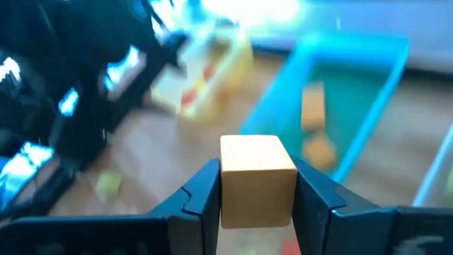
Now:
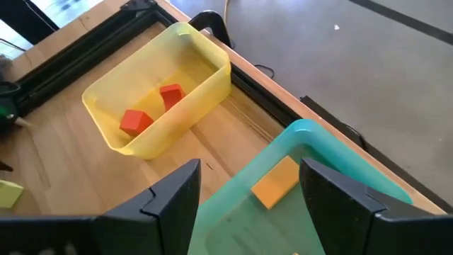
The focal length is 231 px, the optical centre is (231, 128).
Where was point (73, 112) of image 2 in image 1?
[142, 122]
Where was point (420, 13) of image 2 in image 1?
out of view
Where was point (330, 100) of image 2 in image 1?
hidden
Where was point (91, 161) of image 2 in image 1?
[164, 145]
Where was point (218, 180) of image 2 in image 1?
hidden
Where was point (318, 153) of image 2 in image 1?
[332, 67]
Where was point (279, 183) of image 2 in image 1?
[308, 95]
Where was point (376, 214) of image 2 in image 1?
on the gripper
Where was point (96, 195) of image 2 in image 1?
[174, 163]
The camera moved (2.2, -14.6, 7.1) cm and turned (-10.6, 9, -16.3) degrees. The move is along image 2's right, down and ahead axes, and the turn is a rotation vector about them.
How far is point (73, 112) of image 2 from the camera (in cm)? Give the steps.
Same point in image 1: (142, 122)
Lens distortion: small
Without the rotation = (142, 122) rotated by (10.6, -9, 16.3) degrees = (106, 43)
Parallax in y = 43 - 112 = -69 px
Pixels from centre = 43 - 128 = -85 px
Depth = (focal length * move down - pixels from centre * move ahead) / parallax = (231 * (-14.6) - (-85) * 7.1) / (-69) = (-3372.6 - (-603.5)) / (-69) = -2769.1 / (-69) = 40.1 cm
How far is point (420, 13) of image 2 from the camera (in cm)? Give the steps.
Same point in image 1: out of view, so can't triangulate
Estimated depth ~ 143.4 cm
